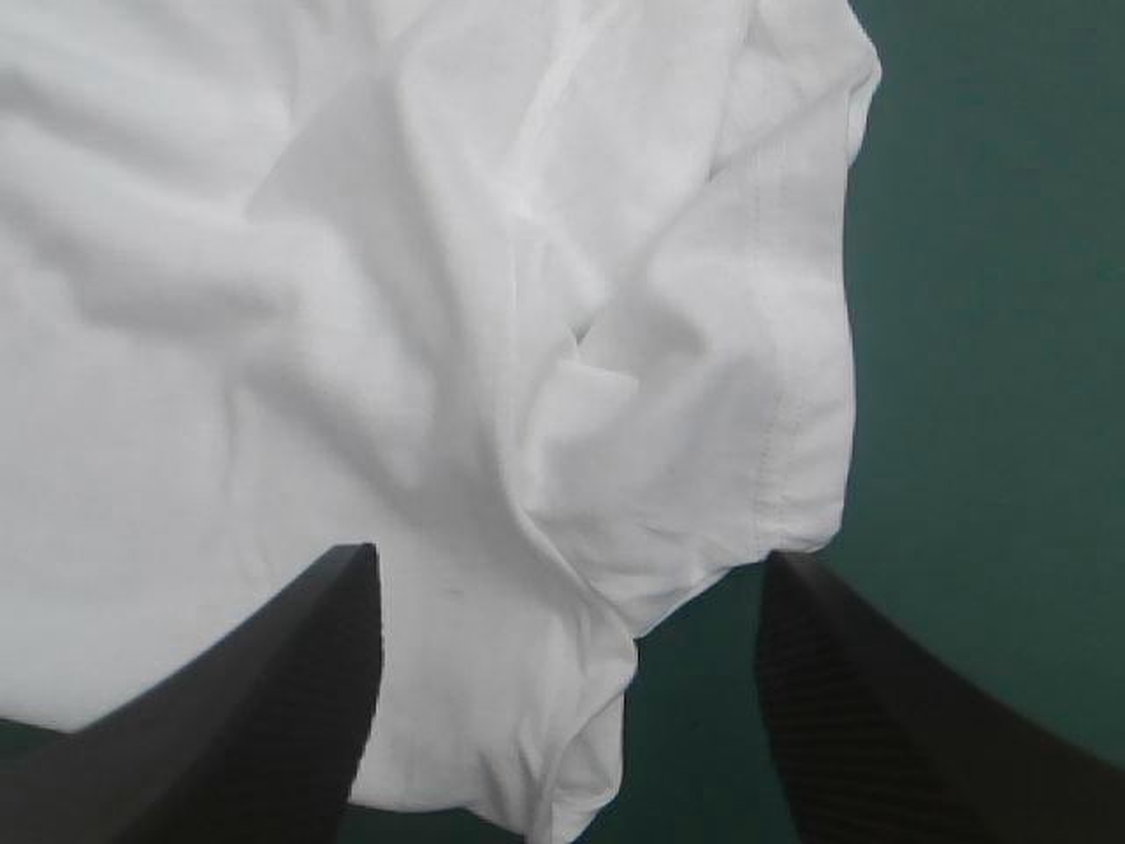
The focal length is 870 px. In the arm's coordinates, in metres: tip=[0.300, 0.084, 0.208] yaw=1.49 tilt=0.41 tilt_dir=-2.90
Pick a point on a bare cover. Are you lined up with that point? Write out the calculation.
Bare cover: at (704, 387)
Going straight down, the gripper lands at: (620, 509)
Offset right in the picture ~ 0.021 m
Offset up in the picture ~ 0.034 m
Picture right, in the arm's axes = (cos(yaw), sin(yaw)) = (cos(1.49), sin(1.49)) = (0.081, 0.997)
Picture up, in the arm's axes = (-sin(yaw), cos(yaw)) = (-0.997, 0.081)
Move = offset right * picture right + offset up * picture up = 0.021 * (0.081, 0.997) + 0.034 * (-0.997, 0.081) = (-0.032, 0.024) m
Target = tip + move = (0.300, 0.084) + (-0.032, 0.024) = (0.268, 0.108) m
Length of the move = sqrt((-0.032)**2 + 0.024**2) = 0.040 m
Lined up (within 0.02 m)? 0.040 >= 0.02, so no
